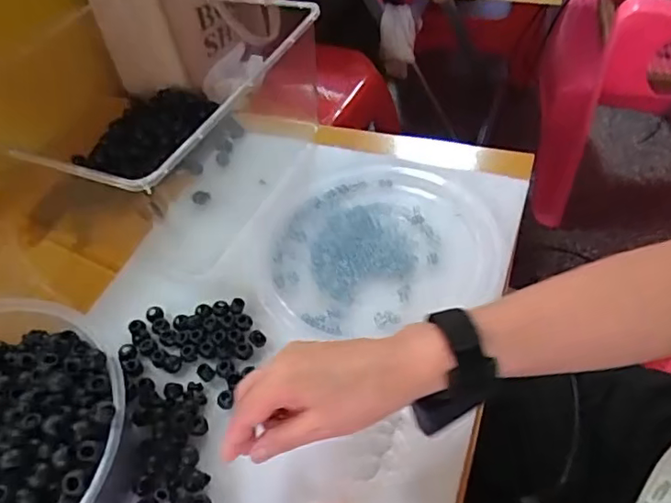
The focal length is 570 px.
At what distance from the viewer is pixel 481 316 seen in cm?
40.6

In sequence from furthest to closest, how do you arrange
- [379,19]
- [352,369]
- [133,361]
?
1. [379,19]
2. [133,361]
3. [352,369]

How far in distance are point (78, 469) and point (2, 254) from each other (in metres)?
0.326

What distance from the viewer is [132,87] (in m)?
0.975

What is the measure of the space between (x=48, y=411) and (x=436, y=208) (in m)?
0.413

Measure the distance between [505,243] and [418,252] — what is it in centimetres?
9.5

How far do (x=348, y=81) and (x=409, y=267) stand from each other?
48.1 cm

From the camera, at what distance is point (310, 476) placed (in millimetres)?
467

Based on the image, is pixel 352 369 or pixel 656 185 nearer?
pixel 352 369

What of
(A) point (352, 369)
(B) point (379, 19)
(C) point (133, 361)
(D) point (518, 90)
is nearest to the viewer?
(A) point (352, 369)

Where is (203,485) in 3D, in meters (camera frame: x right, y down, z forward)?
(-0.106, 0.188, 0.469)

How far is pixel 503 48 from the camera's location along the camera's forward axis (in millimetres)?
1406

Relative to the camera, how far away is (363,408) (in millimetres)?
381

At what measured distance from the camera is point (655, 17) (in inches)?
32.90

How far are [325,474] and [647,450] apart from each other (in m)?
0.271

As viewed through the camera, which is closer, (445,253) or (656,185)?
(445,253)

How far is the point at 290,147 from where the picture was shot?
0.736 metres

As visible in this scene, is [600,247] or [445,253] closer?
[445,253]

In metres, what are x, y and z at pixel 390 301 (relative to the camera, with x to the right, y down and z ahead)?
(0.055, 0.049, 0.561)

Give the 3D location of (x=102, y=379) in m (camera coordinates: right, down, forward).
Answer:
(-0.174, 0.096, 0.444)

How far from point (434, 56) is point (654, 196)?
0.631 meters

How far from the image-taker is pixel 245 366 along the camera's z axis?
53.9cm

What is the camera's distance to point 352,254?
0.599m
